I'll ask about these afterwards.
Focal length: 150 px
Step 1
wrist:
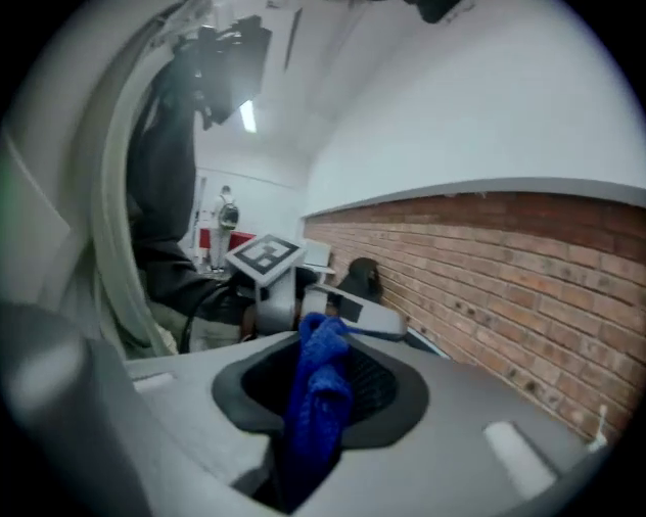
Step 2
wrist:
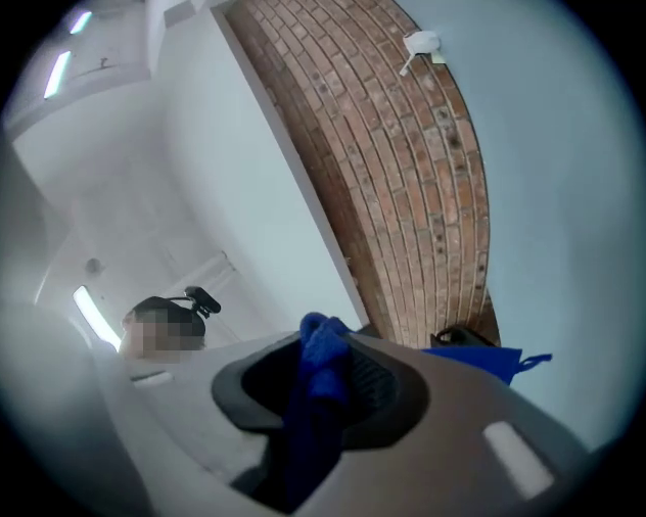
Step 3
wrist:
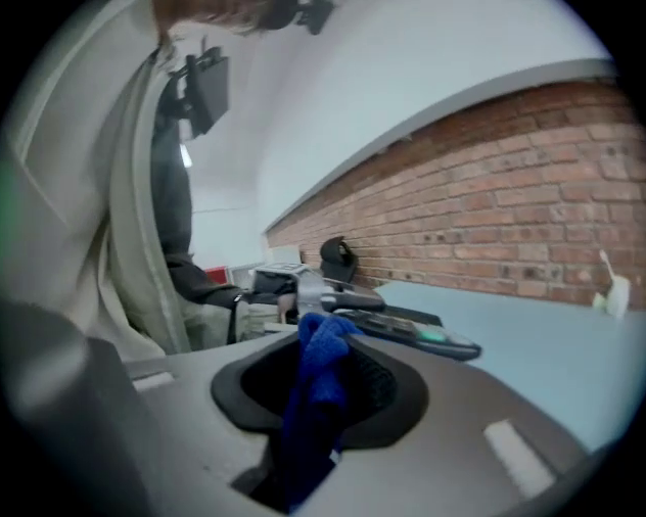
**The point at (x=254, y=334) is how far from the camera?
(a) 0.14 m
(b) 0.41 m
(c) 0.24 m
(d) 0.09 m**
a

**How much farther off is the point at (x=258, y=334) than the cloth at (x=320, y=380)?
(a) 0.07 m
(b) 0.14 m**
a

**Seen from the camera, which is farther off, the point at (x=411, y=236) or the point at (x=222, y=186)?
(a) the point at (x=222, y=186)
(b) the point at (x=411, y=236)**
a

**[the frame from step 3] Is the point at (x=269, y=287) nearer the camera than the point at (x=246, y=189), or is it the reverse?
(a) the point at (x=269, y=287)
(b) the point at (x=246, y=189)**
a

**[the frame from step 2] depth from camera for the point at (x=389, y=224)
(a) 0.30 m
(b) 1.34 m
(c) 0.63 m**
c

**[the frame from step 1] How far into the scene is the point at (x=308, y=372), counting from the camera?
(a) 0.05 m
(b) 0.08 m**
b

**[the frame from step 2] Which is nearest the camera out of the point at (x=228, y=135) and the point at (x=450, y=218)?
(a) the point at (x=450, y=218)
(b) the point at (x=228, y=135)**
a

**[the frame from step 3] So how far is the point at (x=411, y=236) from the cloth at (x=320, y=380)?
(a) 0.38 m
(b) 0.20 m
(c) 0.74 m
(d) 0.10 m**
c

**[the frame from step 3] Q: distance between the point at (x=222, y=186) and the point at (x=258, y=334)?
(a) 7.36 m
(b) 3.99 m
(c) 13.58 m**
b

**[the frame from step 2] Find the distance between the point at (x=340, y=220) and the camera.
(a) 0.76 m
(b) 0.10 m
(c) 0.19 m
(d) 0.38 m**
a

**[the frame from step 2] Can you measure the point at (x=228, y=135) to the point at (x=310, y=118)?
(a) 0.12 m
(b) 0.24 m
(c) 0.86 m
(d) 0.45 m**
d

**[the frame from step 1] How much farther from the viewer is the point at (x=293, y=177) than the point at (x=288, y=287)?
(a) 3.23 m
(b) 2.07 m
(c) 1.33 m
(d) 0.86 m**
a

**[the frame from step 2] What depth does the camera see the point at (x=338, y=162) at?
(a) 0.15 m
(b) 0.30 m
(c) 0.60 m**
c

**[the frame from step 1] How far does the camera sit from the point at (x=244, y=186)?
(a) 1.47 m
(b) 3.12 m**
b

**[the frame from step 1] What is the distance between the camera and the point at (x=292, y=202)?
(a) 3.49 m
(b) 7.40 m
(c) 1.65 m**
a

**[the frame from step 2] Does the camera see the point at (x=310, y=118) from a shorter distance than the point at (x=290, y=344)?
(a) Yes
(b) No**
b

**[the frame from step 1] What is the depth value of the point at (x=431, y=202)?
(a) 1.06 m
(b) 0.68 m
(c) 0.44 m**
b

